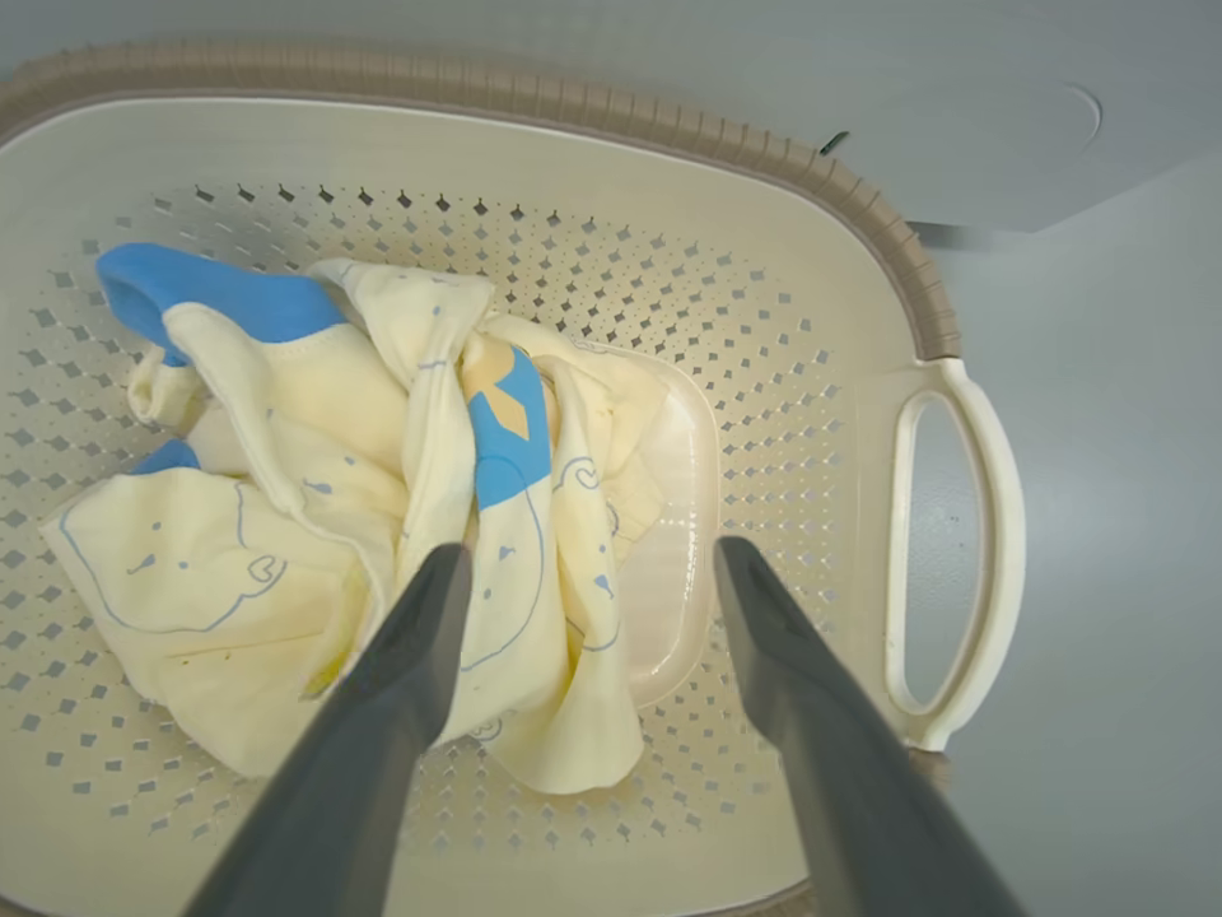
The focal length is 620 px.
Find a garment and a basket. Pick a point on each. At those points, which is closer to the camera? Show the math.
Garment: at (405, 437), depth ≈ 18.6 cm
Basket: at (8, 791), depth ≈ 15.5 cm
Depths: 15.5 < 18.6
Closer: basket
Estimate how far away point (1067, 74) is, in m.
0.19
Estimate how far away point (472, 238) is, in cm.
20.5
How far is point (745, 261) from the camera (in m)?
0.20
